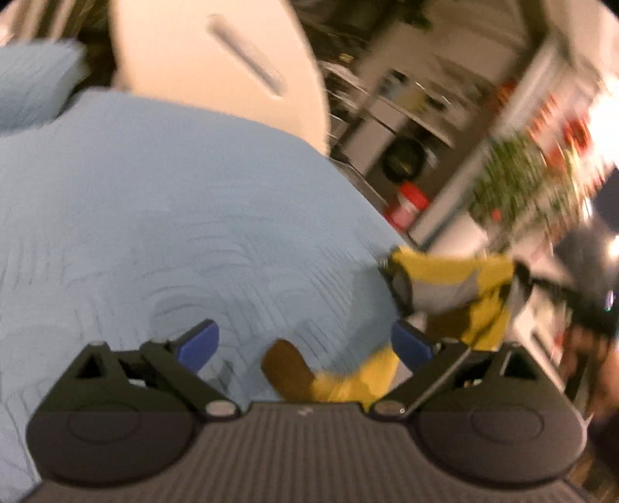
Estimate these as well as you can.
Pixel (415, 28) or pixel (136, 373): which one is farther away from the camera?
Pixel (415, 28)
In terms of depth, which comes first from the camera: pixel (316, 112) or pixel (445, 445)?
Pixel (445, 445)
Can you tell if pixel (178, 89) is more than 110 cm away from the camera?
No
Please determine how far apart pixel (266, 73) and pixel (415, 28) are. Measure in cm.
354.7 cm
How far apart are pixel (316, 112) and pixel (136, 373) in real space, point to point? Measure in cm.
115.4 cm
